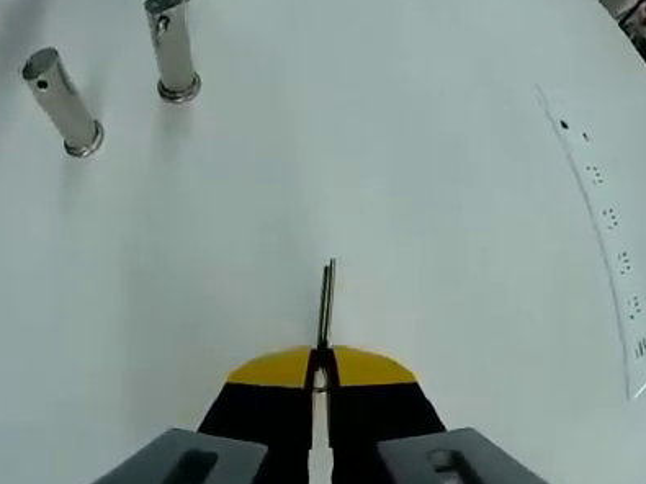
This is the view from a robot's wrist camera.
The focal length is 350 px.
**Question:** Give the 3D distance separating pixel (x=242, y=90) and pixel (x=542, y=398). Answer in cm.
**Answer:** I'd say 26.9 cm.

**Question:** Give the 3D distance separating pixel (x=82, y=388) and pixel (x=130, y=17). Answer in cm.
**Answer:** I'd say 24.7 cm.

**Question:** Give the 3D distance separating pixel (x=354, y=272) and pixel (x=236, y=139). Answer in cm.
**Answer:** I'd say 9.3 cm.

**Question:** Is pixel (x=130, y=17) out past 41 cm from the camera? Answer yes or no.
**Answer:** No.

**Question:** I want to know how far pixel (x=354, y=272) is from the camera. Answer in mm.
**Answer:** Pixel (x=354, y=272) sits about 171 mm away.

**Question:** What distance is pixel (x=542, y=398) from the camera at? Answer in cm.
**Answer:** 17.3 cm or so.

